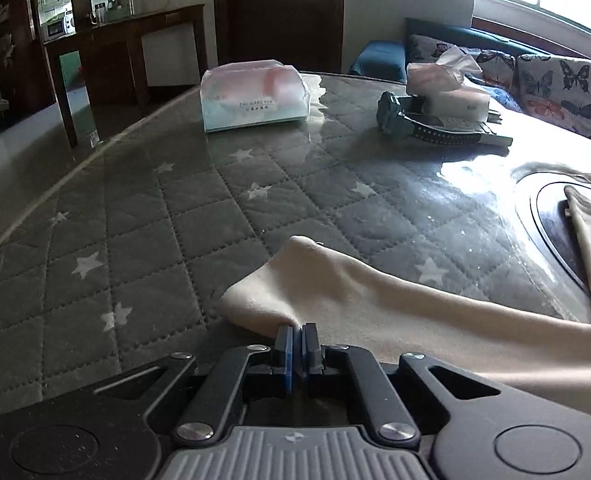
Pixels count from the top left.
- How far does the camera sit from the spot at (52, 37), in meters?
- 2.912 m
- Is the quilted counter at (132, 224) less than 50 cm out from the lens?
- Yep
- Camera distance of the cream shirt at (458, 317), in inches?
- 7.0 in
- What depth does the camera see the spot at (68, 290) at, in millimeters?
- 208 mm
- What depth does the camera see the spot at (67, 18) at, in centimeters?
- 290.1 cm
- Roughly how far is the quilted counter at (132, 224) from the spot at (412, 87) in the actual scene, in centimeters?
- 41.0 cm
